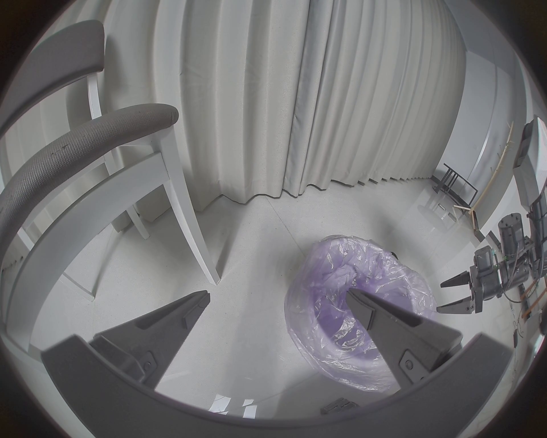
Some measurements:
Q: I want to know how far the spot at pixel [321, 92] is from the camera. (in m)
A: 0.454 metres.
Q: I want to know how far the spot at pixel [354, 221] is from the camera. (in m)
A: 0.704 metres.
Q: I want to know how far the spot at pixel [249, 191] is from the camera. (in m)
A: 0.680 metres.
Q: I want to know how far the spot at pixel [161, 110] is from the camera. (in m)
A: 0.106 metres.
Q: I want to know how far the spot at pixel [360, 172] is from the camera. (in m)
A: 0.902 metres.
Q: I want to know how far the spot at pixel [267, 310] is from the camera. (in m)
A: 0.378 metres.
